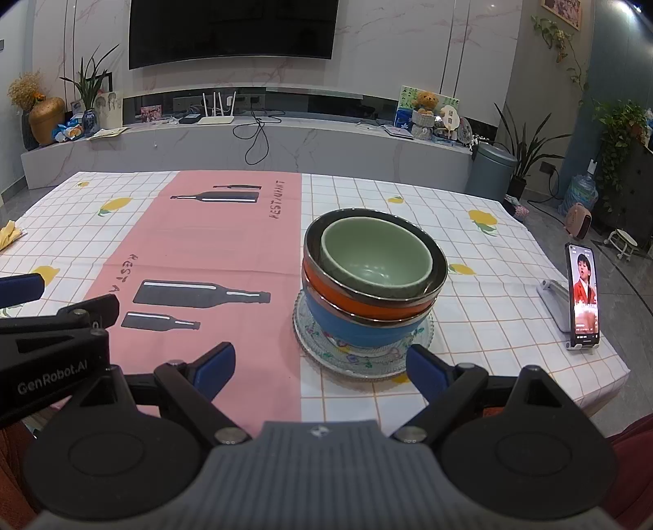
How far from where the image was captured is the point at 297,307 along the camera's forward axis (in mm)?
328

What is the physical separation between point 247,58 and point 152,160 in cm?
81.2

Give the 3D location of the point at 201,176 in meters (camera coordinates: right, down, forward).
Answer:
(-0.272, -0.222, 0.629)

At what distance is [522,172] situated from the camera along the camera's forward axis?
164.7 cm

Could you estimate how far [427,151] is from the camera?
156.7 centimetres

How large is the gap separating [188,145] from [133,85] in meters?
0.689

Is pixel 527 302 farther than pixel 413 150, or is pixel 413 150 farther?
pixel 413 150

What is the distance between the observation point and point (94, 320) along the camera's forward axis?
12.4 cm

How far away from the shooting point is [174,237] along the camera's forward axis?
17.39 inches

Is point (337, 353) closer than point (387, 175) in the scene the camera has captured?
Yes

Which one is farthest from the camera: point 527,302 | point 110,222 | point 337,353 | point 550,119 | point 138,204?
point 550,119

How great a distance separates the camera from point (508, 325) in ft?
1.200

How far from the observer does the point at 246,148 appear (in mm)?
1520

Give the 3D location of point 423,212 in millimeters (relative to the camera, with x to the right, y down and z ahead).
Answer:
(207, -128, 594)

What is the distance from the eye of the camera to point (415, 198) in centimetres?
64.5

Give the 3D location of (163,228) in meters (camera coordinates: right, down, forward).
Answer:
(-0.264, -0.077, 0.458)

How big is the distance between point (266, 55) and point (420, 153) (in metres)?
1.025

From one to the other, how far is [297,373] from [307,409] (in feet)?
0.132

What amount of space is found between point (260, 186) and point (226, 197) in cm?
8.3

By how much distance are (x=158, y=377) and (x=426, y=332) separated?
0.979 ft

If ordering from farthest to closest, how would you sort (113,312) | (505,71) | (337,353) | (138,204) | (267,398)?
1. (505,71)
2. (138,204)
3. (337,353)
4. (267,398)
5. (113,312)

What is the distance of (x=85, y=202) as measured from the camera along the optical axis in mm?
518

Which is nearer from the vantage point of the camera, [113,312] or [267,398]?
[113,312]
